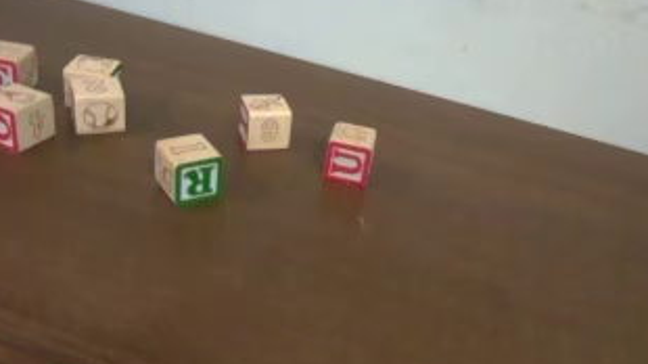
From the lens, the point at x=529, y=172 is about 0.528 m away.
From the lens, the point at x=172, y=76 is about 0.590 m away.
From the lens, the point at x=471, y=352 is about 0.351 m away.
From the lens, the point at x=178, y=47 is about 0.649 m away.
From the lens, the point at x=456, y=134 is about 0.567 m away.
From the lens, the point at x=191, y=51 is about 0.643 m away.
